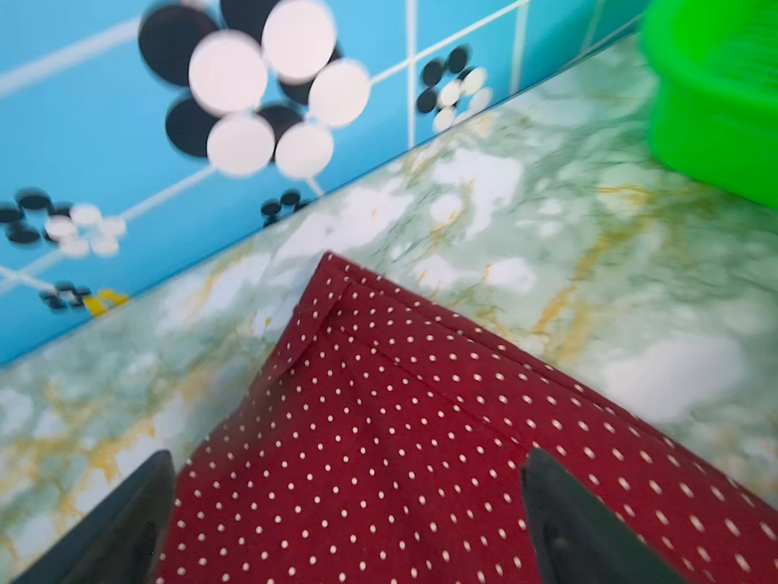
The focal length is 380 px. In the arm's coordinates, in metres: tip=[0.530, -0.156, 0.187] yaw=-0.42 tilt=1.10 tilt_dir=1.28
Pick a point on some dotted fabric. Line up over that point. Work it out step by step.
Dotted fabric: pixel (350, 504)
Spot straight below the gripper: (408, 512)
Offset right in the picture: about -0.035 m
Offset up in the picture: about 0.005 m
Picture right, in the arm's axes = (cos(yaw), sin(yaw)) = (cos(-0.42), sin(-0.42)) = (0.913, -0.408)
Picture up, in the arm's axes = (-sin(yaw), cos(yaw)) = (0.408, 0.913)
Move = offset right * picture right + offset up * picture up = -0.035 * (0.913, -0.408) + 0.005 * (0.408, 0.913) = (-0.030, 0.019) m
New position = tip + move = (0.530, -0.156) + (-0.030, 0.019) = (0.500, -0.137) m
Length of the move = sqrt((-0.030)^2 + 0.019^2) = 0.036 m
Lined up before the move (within 0.02 m)? 0.036 >= 0.02, so no
